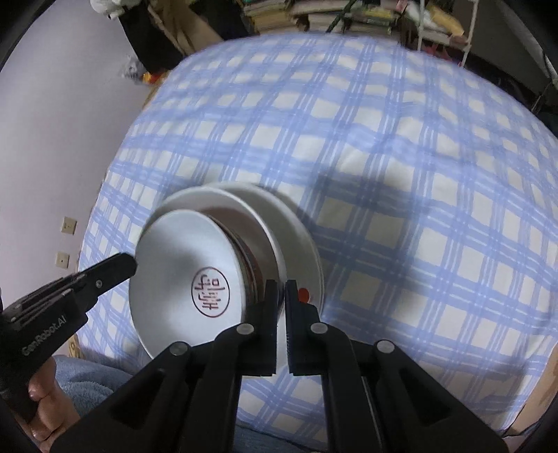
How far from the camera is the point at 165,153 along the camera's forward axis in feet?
0.902

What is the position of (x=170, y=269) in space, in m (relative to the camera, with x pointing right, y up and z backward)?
(-0.087, -0.032, -0.157)

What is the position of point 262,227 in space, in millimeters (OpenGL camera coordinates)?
(-10, 2, -133)

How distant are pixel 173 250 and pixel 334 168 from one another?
16.1 cm

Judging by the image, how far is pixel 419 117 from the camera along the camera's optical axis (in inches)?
6.93

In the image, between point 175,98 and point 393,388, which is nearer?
point 393,388

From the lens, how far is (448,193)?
0.516 feet

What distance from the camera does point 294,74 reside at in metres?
0.239

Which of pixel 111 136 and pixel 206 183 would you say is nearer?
pixel 206 183

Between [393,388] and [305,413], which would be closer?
[393,388]

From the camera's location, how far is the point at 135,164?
0.309 m

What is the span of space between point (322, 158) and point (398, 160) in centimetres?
7.6

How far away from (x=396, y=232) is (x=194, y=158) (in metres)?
0.250

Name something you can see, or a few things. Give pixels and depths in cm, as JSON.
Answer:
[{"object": "plate", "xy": [303, 240], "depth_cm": 16.0}, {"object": "small bowl", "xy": [185, 268], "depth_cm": 16.0}, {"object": "larger bowl", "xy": [258, 223], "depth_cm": 13.4}]

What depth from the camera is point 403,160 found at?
17.7 cm

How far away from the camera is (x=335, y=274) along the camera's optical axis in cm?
18.0

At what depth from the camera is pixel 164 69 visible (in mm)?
721

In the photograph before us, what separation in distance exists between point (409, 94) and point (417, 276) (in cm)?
20.9
